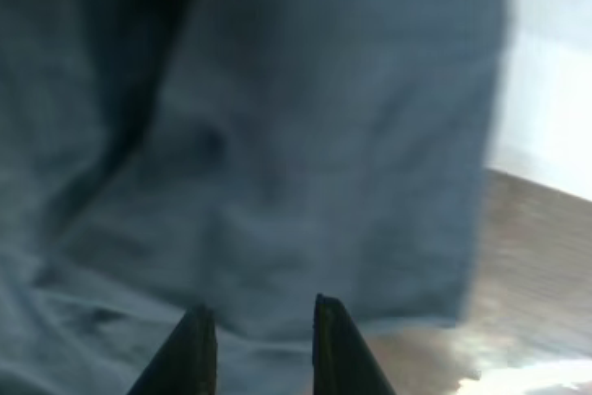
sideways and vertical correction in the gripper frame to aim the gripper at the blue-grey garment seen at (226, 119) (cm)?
Left: 0.4 cm, then up: 2.0 cm.
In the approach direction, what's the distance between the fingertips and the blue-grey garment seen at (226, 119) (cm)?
5.1 cm.
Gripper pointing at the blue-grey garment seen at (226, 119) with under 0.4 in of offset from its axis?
No.
